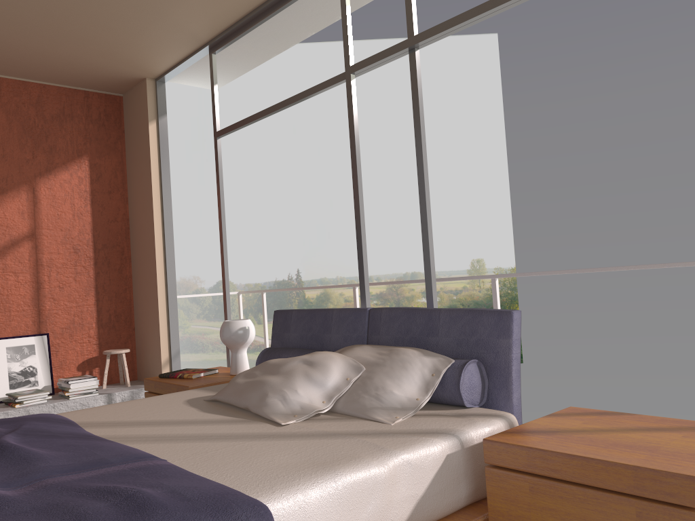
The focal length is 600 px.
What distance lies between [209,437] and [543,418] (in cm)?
119

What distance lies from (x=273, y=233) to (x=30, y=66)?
684 inches

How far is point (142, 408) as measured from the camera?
2.83 m

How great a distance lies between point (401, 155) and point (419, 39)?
783 inches

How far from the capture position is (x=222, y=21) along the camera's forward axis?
461 cm

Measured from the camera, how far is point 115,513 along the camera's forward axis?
1.37 meters

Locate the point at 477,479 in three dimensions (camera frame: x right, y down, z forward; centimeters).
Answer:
(44, 74, 203)

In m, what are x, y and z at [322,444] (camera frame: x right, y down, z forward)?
(-0.08, 0.60, 1.97)

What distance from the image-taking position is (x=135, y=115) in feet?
19.3

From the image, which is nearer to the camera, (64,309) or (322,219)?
(64,309)

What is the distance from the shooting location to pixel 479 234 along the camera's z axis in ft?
75.0

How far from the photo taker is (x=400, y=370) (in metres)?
2.43

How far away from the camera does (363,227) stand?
12.1 feet

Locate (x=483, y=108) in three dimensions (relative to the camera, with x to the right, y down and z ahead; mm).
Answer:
(5215, -5839, 23067)

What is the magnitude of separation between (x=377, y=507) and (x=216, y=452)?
1.84 feet

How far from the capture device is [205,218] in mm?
22528

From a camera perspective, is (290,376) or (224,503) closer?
(224,503)

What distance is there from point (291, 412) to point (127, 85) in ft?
15.1

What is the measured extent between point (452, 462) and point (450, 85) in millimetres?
22651

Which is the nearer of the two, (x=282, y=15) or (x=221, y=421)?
(x=221, y=421)

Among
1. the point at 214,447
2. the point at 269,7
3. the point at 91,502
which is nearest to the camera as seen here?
the point at 91,502

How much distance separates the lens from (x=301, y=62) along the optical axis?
22903 mm

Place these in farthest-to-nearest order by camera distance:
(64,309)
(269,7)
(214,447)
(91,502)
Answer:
(64,309) → (269,7) → (214,447) → (91,502)
